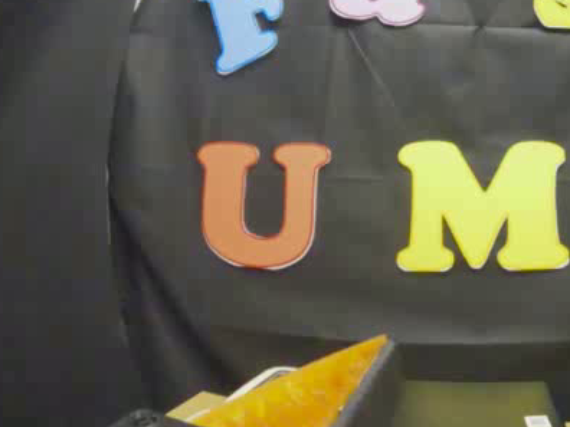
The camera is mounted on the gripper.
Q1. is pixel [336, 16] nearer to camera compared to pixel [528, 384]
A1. No

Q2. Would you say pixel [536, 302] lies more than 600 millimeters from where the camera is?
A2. Yes

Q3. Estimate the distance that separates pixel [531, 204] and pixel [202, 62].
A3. 910 millimeters

